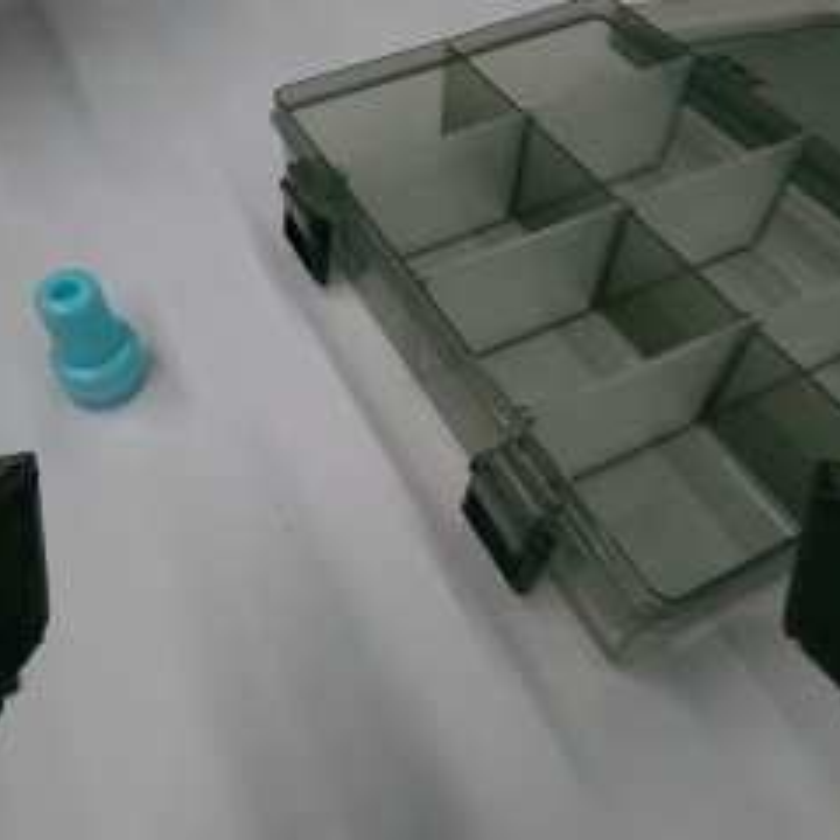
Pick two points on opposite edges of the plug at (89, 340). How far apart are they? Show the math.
Actual span ≈ 4.1 cm
Opposite edges: (57, 275), (121, 403)
Span in pixels = √((121 − 57)² + (403 − 275)²) = 143 px
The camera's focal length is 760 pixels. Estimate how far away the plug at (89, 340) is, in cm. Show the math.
Distance = focal length × actual span / span in pixels = 760 × 4.1 / 143 = 21.8 cm
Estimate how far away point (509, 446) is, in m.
0.169
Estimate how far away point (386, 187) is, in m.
0.228
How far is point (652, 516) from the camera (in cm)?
19.5
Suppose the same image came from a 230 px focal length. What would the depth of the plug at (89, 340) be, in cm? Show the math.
Distance = focal length × actual span / span in pixels = 230 × 4.1 / 143 = 6.6 cm
